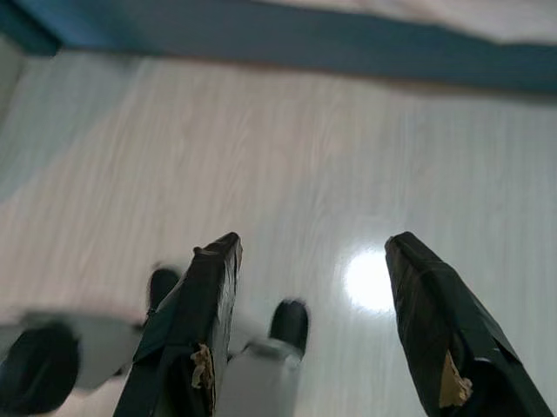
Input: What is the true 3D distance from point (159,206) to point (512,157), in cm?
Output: roughly 71.1 cm
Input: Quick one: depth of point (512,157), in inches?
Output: roughly 27.4 in
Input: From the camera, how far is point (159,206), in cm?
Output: roughly 71.2 cm
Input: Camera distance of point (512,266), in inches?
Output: roughly 25.3 in
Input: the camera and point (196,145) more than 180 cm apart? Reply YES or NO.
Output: NO
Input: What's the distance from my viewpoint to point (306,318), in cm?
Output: roughly 55.1 cm
